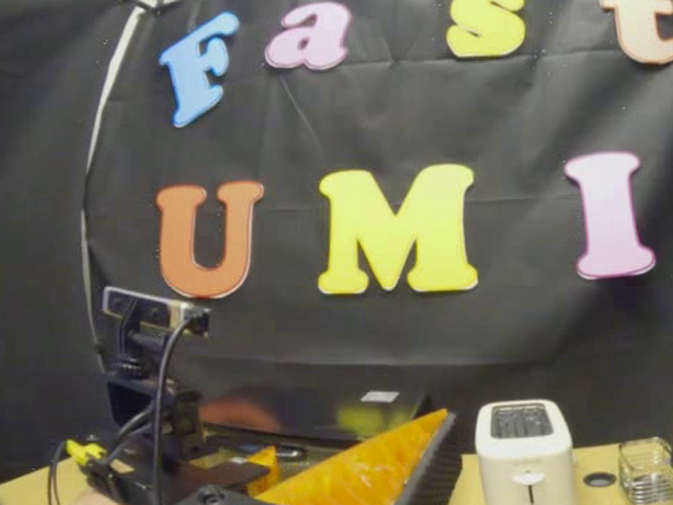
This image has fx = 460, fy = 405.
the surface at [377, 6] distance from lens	101.8 centimetres
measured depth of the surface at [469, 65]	92.9 centimetres
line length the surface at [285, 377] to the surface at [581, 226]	75.6 centimetres
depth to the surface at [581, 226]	80.7 centimetres
